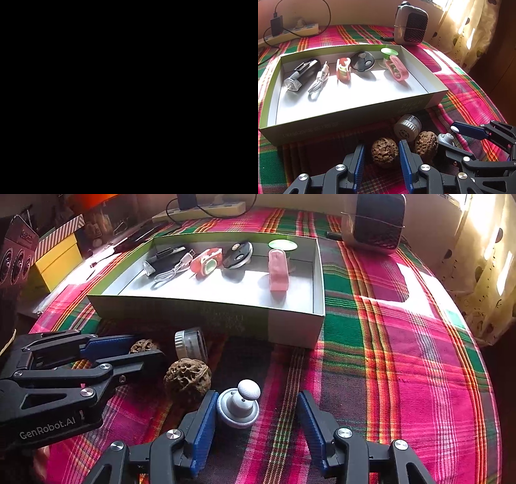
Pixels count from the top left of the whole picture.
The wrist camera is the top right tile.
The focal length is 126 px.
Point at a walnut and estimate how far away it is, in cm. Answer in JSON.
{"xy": [384, 152], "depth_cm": 11.0}
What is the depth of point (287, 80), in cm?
13.7
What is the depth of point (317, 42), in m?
0.27
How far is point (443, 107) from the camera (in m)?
0.20
